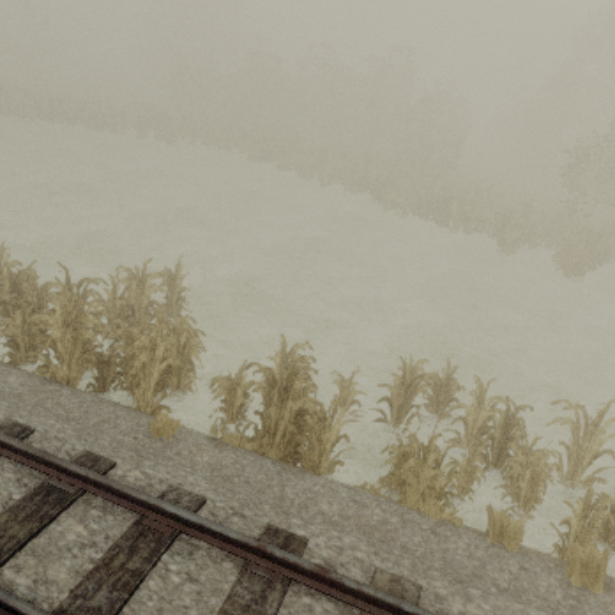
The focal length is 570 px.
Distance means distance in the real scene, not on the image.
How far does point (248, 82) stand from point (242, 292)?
103ft

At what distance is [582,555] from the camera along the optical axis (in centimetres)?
642

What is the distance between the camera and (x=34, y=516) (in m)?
5.81

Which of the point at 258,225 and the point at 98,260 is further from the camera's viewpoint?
the point at 258,225

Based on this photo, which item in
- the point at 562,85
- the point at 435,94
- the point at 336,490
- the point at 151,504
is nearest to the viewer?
the point at 151,504

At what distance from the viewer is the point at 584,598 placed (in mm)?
6252

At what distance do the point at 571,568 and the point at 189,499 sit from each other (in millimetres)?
4327

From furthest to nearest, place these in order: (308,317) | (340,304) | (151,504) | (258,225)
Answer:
(258,225) > (340,304) > (308,317) > (151,504)

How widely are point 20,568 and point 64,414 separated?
269cm

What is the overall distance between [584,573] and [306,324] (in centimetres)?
855

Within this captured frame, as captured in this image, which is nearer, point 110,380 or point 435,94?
point 110,380

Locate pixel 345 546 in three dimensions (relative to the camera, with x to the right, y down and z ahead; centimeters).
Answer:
(39, 255, 617)

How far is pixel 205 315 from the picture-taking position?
13.7 meters

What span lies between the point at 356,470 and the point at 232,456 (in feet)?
8.10

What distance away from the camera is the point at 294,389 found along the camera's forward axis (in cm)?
781

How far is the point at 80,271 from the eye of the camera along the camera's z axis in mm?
15161

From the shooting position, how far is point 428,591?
5.83m

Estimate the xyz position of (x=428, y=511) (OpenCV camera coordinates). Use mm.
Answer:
(1478, 2500, 7124)

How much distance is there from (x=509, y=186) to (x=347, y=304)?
72.2 ft

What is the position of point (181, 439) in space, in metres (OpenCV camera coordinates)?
(-1.73, 1.77, 7.69)

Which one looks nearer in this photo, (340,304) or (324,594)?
(324,594)

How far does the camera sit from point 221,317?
13.7 meters
